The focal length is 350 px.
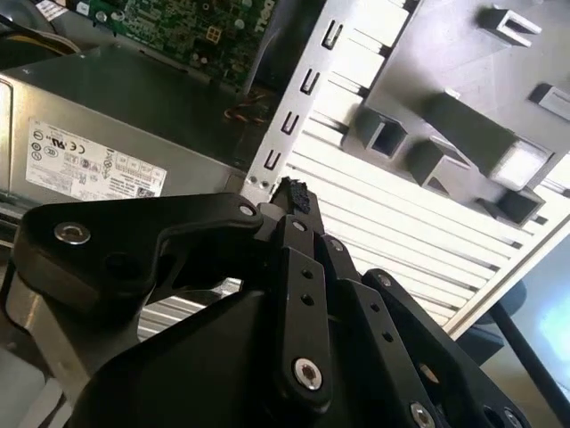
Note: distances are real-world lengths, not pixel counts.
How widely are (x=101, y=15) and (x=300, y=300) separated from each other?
320mm

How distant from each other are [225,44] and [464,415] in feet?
1.012

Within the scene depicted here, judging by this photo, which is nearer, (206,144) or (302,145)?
(206,144)

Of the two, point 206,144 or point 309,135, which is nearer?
point 206,144

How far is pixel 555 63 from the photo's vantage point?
0.314 meters

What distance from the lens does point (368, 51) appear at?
317mm

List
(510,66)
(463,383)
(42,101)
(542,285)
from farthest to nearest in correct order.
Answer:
1. (542,285)
2. (510,66)
3. (42,101)
4. (463,383)

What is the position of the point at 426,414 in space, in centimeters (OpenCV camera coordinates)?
(2.6, 3.7, 6.4)

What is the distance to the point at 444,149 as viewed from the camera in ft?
1.120

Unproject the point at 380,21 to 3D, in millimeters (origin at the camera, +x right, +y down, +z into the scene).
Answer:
(84, -167, 305)

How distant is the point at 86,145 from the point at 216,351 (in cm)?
18.1

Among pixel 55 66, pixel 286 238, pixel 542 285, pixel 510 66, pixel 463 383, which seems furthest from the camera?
pixel 542 285

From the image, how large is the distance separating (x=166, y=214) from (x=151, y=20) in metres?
0.272

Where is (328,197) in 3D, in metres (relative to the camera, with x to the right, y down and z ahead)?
(0.050, -0.018, 0.396)

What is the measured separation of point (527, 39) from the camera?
11.45 inches

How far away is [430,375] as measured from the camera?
8.8 cm

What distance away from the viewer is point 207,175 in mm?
210

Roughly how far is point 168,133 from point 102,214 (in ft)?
0.460

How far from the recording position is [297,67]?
0.165m

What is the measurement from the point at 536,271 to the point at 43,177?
184.1cm

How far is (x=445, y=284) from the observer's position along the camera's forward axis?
46.4 cm

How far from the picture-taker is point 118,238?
7.5 cm
